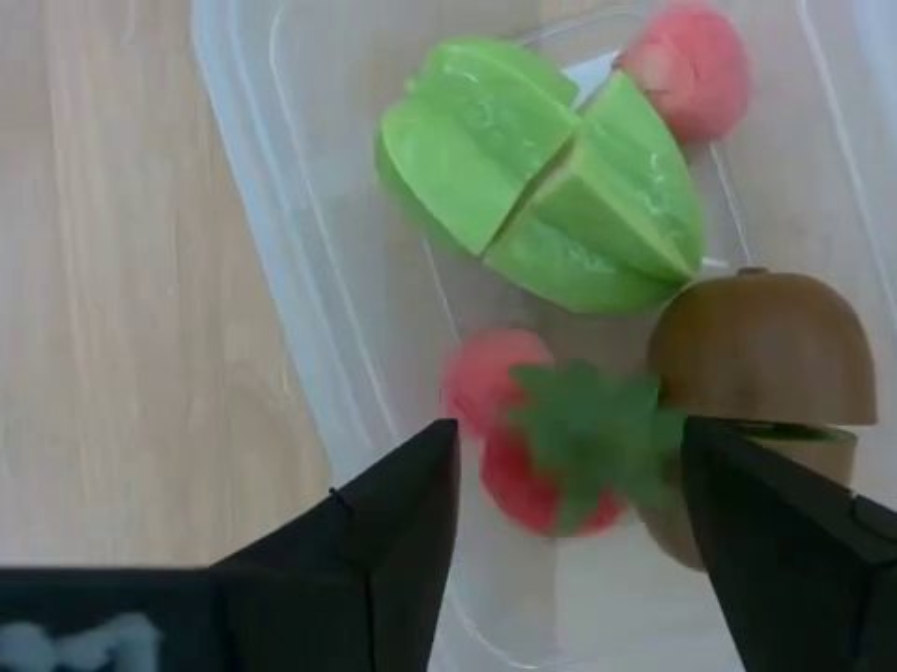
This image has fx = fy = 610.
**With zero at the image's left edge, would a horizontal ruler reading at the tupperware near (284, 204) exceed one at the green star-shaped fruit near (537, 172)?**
No.

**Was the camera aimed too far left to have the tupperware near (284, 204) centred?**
No.

